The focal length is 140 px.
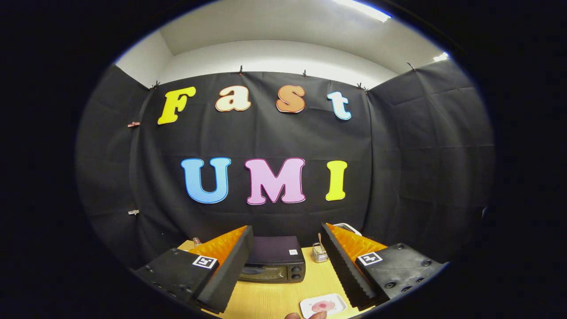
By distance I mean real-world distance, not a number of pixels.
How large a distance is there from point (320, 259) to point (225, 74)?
1.534 m

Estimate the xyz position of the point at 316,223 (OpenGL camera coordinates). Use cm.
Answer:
(18.8, -46.8, -84.9)

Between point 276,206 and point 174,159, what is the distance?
0.734m

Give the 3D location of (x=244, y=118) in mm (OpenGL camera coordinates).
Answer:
(-257, 294, -793)

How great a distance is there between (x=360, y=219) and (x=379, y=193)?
0.894 ft

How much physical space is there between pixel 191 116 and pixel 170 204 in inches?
26.84

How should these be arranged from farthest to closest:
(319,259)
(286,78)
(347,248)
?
(286,78), (319,259), (347,248)

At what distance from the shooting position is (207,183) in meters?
0.737

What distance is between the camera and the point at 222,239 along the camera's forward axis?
101 mm

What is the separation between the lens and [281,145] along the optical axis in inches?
32.49

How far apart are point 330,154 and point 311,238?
0.664 metres

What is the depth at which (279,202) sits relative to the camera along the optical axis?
811 millimetres

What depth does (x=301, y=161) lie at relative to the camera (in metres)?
0.846

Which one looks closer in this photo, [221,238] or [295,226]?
[221,238]

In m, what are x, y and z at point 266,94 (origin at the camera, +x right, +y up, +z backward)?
(-0.135, 0.504, -0.824)

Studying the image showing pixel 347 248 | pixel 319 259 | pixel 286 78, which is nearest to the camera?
pixel 347 248

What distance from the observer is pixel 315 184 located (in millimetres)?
858

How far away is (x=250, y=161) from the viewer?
79.0 centimetres

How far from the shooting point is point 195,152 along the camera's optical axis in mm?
728

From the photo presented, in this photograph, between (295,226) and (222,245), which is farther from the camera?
(295,226)

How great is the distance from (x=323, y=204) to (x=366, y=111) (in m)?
0.913

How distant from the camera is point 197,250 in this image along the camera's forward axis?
7.3 cm

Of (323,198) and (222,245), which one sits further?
(323,198)
